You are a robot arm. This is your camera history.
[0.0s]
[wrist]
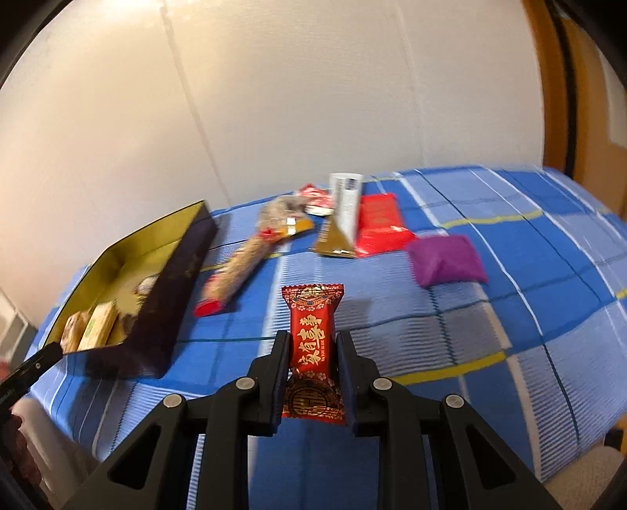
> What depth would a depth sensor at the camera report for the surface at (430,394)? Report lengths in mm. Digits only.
115
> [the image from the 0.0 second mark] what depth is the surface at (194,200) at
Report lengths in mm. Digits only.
447
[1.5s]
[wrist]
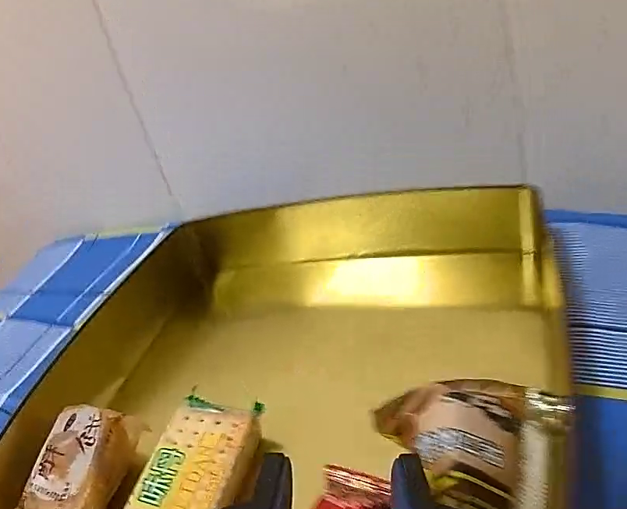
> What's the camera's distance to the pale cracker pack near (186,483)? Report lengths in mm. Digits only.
190
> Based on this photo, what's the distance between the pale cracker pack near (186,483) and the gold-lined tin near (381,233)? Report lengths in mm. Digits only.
212
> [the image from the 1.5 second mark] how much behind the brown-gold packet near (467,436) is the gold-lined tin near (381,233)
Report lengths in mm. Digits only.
178
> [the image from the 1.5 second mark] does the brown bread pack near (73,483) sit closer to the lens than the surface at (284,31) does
yes
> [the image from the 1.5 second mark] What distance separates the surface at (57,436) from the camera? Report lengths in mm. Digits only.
223
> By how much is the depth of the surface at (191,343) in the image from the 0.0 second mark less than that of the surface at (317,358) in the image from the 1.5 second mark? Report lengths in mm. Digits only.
82
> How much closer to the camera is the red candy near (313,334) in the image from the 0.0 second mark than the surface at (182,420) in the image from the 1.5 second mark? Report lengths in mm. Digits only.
108
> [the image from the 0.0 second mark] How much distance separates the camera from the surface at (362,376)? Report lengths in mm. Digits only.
82
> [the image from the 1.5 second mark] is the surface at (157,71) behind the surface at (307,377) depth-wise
yes
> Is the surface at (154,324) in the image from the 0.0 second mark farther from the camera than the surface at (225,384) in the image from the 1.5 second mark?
no
